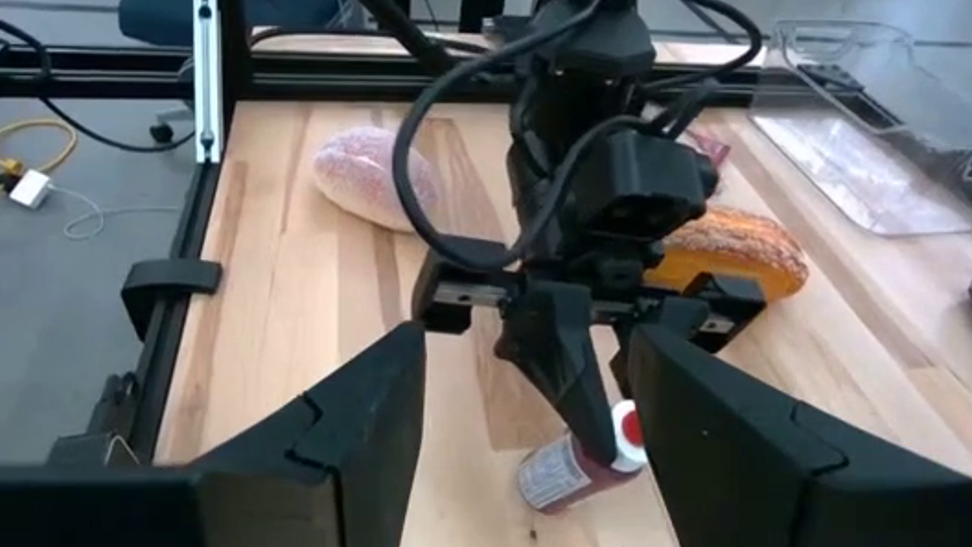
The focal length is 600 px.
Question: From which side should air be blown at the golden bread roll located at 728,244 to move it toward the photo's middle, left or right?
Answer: right

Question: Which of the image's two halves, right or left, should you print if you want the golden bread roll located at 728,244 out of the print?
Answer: left

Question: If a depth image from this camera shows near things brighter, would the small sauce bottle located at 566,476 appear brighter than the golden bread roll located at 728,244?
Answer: yes

